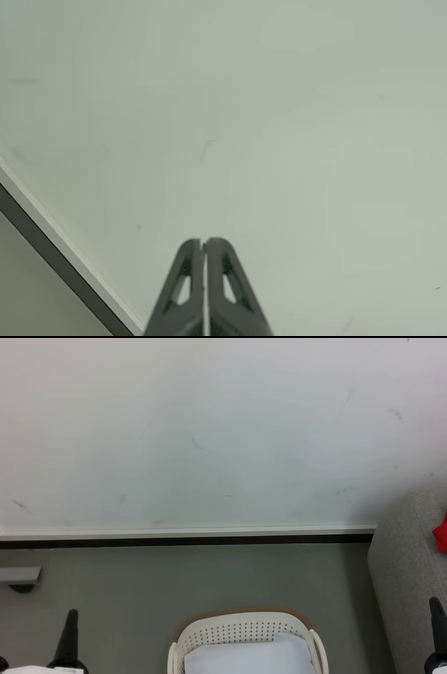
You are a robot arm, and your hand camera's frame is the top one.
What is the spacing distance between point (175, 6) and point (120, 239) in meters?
0.373

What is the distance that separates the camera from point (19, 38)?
0.539 m

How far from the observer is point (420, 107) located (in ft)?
1.836

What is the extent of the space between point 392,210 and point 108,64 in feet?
1.524

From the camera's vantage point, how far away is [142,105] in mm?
573

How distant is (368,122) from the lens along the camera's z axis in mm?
571

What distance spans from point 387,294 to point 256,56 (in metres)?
0.458

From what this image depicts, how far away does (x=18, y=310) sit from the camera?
1.945ft

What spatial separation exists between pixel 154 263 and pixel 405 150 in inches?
17.13

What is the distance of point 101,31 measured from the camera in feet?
1.748

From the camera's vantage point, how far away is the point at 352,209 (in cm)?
62.7

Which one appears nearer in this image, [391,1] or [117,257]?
[391,1]

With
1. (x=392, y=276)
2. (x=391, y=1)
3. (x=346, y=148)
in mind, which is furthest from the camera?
(x=392, y=276)

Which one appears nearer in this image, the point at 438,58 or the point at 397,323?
the point at 438,58

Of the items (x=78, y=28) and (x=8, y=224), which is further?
(x=8, y=224)

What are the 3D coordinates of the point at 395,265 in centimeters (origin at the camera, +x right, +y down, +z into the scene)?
(28.3, 16.2, 66.7)

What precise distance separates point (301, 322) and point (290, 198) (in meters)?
0.265

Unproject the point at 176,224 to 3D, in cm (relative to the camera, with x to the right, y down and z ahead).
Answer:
(-7.8, 9.4, 65.3)

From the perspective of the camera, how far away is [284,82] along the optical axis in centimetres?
55.3

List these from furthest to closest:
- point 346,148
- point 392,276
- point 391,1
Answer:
point 392,276
point 346,148
point 391,1

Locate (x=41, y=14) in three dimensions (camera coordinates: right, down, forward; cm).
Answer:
(-23.6, -19.8, 52.6)

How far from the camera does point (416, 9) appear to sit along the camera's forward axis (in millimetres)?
512

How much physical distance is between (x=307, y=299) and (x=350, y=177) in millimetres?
245
